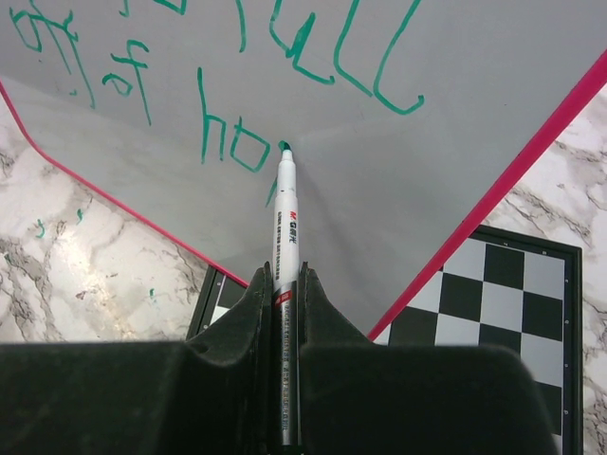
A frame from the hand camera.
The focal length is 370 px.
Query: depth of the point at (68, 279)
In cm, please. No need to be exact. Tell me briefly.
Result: About 32 centimeters.
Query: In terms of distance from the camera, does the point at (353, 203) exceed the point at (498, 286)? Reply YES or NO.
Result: NO
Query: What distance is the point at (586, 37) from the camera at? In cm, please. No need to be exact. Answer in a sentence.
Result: The depth is 10 centimeters.
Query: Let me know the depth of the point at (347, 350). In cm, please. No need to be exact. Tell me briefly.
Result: Looks like 3 centimeters.
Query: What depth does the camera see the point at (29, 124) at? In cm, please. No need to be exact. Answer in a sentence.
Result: It's 32 centimeters away.
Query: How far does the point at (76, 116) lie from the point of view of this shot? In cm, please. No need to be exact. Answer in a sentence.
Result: The point at (76, 116) sits about 27 centimeters away.
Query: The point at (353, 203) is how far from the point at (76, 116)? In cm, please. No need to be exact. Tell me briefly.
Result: Around 22 centimeters, point to point.
